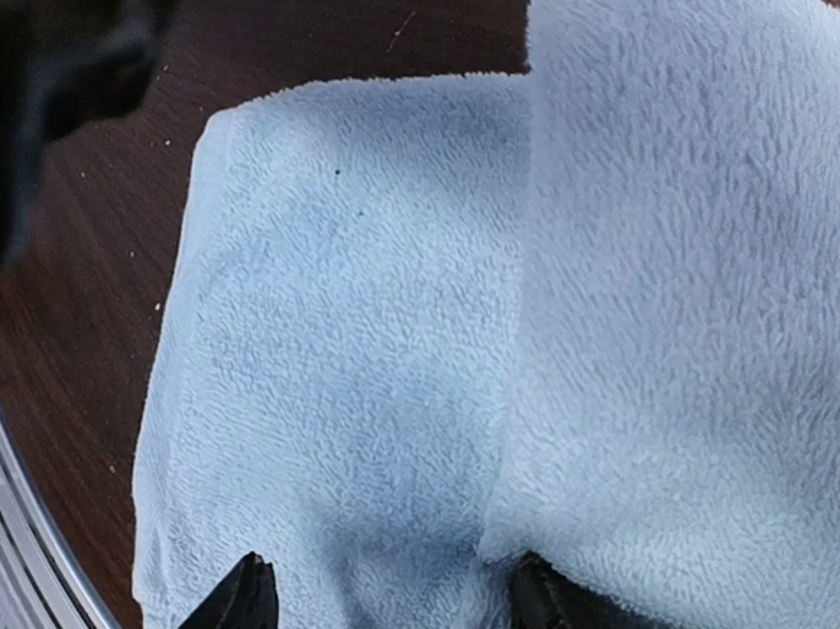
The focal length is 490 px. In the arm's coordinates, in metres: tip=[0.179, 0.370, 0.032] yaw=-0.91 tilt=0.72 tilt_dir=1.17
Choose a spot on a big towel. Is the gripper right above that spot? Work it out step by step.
Big towel: pixel (388, 392)
Where the gripper would land: (405, 570)
Error right in the image ≈ -0.004 m
Error up in the image ≈ 0.040 m
Image right, in the arm's axes = (cos(yaw), sin(yaw)) = (cos(-0.91), sin(-0.91)) = (0.614, -0.790)
Image up, in the arm's axes = (-sin(yaw), cos(yaw)) = (0.790, 0.614)
Move = error right × image right + error up × image up = -0.004 × (0.614, -0.790) + 0.040 × (0.790, 0.614) = (0.029, 0.028) m
New position = tip + move = (0.179, 0.370) + (0.029, 0.028) = (0.208, 0.398) m
Length of the move = √(0.029² + 0.028²) = 0.040 m
Lined up (within 0.02 m)? 0.040 ≥ 0.02, so no
